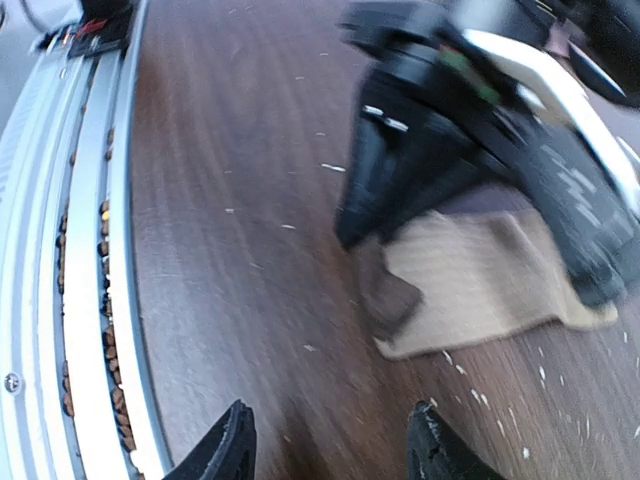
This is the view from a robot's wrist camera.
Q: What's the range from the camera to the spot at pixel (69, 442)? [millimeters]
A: 106mm.
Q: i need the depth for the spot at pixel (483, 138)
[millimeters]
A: 118mm.
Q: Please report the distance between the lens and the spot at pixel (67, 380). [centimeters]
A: 12cm.
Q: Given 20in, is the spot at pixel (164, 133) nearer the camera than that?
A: Yes.
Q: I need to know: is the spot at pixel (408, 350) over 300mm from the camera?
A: No.
